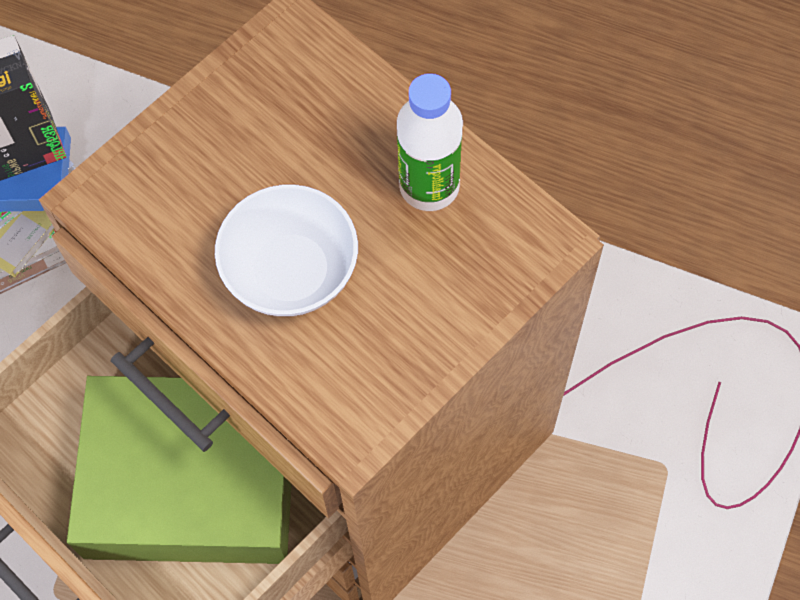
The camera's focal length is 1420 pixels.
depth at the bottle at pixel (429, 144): 105 cm
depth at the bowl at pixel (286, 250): 113 cm
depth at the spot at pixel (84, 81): 177 cm
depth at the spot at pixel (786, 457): 156 cm
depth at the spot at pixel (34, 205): 163 cm
